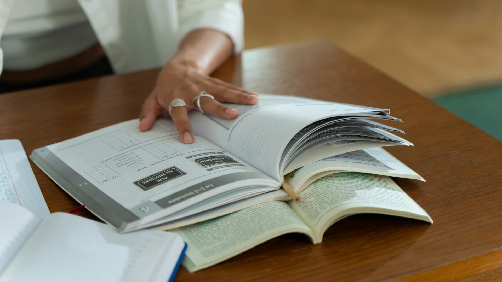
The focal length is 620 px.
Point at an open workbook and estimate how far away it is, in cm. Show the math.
Position in the image: (211, 160)
Opposite edges: (60, 184), (394, 118)
Apparent size = sqrt((394 - 60)^2 + (184 - 118)^2) = 340 px
Real size: about 39.0 cm
Distance = focal length * real size / apparent size = 620 * 39.0 / 340 = 71.1 cm
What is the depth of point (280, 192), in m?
0.685
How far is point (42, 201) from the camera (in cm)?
69.5
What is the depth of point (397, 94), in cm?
95.6
